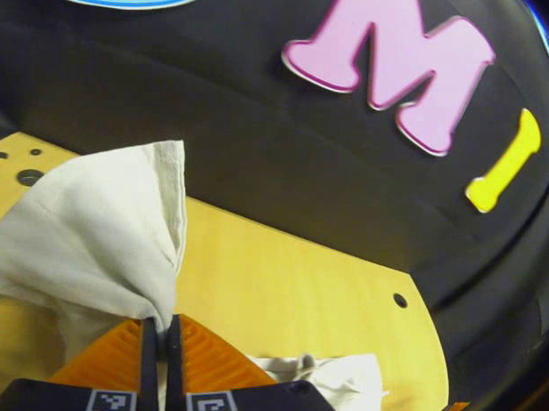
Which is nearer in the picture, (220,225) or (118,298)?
(118,298)

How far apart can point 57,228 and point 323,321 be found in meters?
0.429

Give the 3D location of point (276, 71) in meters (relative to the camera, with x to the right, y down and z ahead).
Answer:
(0.016, -0.191, 0.333)

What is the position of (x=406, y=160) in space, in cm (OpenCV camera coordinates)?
(23.4, -7.8, 44.7)

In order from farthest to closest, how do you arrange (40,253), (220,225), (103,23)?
(220,225)
(103,23)
(40,253)

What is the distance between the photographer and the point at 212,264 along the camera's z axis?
42.1 centimetres

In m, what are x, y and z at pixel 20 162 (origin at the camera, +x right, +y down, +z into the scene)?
(-0.461, -0.091, 0.368)

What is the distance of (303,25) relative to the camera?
0.945 feet

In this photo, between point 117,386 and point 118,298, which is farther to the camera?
point 118,298

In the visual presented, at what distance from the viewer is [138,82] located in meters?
0.319

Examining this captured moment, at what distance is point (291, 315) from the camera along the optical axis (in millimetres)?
415

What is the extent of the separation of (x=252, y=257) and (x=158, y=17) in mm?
433

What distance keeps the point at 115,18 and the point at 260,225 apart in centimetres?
48.0

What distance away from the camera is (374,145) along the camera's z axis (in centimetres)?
42.3

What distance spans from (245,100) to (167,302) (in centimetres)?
31.5

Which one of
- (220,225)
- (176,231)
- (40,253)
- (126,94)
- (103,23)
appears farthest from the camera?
(220,225)

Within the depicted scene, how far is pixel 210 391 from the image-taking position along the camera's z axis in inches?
2.86

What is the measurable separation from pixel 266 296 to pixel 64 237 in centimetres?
35.1

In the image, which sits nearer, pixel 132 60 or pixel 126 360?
pixel 126 360

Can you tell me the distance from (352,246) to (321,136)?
321 millimetres

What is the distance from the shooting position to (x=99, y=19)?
0.773 feet

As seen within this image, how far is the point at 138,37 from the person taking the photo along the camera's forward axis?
270 millimetres

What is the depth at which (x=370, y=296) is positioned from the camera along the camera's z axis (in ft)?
1.848
